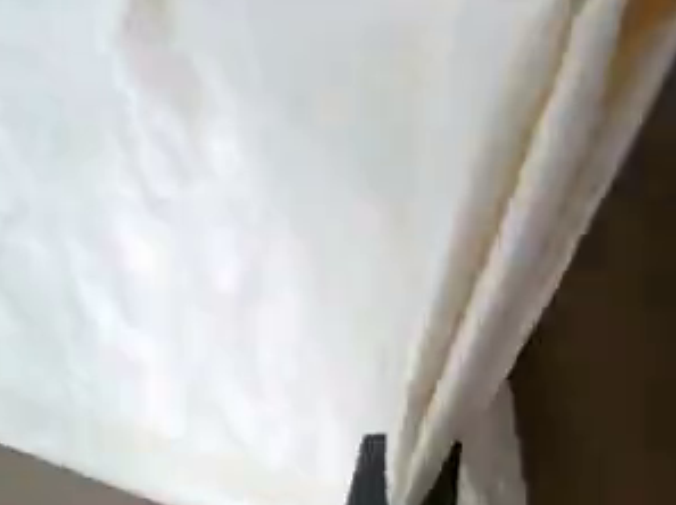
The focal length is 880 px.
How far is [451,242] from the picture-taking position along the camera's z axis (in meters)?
0.139

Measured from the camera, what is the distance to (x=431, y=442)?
140 millimetres

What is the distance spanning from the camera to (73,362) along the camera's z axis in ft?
1.332

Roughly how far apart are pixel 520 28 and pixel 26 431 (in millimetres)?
369

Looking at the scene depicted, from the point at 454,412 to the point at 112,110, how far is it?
219mm

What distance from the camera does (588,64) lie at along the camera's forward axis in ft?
0.456

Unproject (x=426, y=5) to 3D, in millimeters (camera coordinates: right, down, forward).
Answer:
(22, -62, 216)

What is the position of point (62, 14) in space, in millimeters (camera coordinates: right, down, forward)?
(-97, -85, 321)

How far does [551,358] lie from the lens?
25.1 cm

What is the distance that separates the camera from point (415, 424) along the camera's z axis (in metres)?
0.140

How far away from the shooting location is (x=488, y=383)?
5.70 inches

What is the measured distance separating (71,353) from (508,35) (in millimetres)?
290

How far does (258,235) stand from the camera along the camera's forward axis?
295mm

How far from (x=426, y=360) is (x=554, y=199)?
33 millimetres

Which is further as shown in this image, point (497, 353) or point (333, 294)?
point (333, 294)

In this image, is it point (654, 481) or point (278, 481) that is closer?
point (654, 481)

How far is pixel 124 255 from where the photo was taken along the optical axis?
13.92 inches

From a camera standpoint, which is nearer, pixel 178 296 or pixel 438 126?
pixel 438 126

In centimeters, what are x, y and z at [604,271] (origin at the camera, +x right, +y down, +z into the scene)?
(7.1, 0.5, 23.0)

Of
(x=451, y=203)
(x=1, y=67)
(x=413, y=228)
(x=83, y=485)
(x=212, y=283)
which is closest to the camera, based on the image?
(x=451, y=203)

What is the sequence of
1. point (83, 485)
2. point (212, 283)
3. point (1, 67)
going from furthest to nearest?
point (83, 485) → point (1, 67) → point (212, 283)

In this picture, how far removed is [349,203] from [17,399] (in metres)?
0.258

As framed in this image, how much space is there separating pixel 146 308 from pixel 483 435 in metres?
0.209
